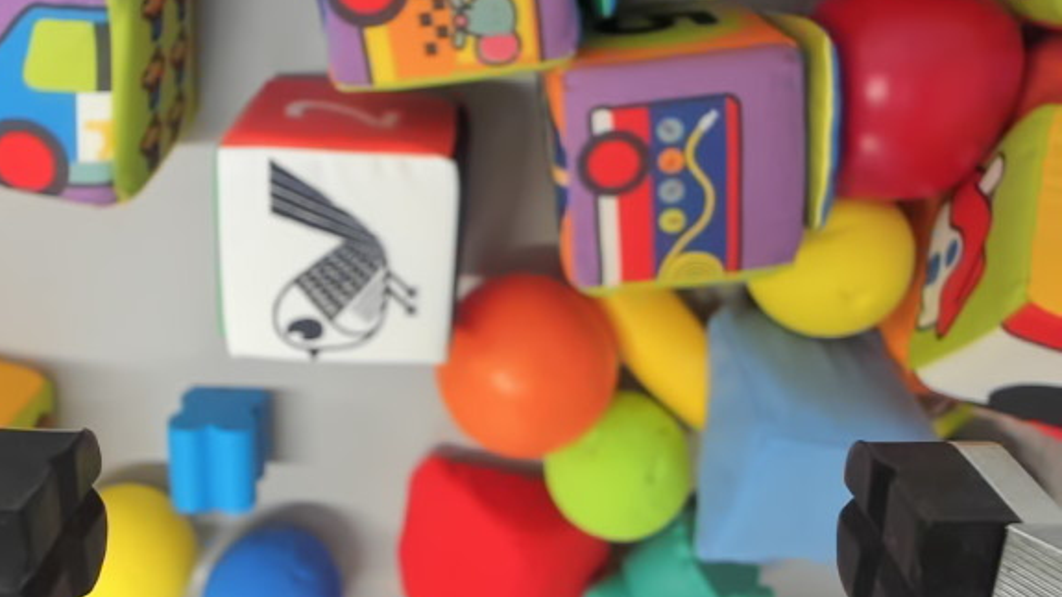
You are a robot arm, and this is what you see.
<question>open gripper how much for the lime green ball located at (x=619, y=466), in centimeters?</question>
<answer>I'd put it at 6 centimeters.</answer>
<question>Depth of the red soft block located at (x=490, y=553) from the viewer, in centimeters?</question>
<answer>I'd estimate 39 centimeters.</answer>
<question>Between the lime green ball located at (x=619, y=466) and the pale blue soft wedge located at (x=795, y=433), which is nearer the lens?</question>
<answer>The pale blue soft wedge is closest.</answer>
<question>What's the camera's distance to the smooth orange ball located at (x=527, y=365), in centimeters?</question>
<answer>34 centimeters.</answer>
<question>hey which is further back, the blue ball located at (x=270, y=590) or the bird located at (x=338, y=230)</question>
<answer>That would be the blue ball.</answer>
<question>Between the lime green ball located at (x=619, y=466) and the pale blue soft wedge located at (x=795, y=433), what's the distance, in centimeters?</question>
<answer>Roughly 8 centimeters.</answer>
